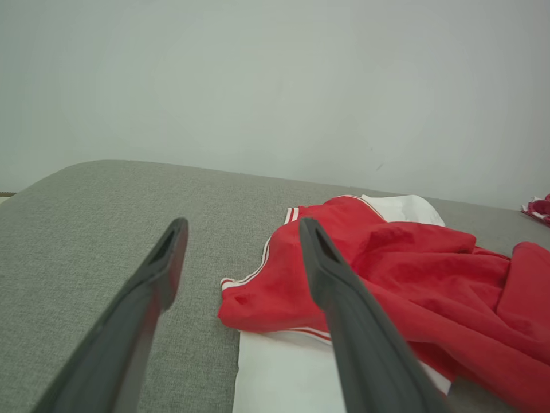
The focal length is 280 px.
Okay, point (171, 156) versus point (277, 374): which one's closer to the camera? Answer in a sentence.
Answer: That's point (277, 374).
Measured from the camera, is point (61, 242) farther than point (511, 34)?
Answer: no
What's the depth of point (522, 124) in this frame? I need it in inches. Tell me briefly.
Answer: Approximately 24.6 inches.
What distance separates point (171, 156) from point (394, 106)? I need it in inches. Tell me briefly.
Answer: About 19.1 inches apart.
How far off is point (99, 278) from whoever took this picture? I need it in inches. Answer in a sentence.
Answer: Point (99, 278) sits about 8.6 inches away.
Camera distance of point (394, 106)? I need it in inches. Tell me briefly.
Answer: 23.3 inches from the camera.
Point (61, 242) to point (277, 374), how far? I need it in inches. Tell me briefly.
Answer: Estimated: 9.1 inches.
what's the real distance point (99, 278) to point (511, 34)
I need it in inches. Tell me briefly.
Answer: Estimated: 30.6 inches.
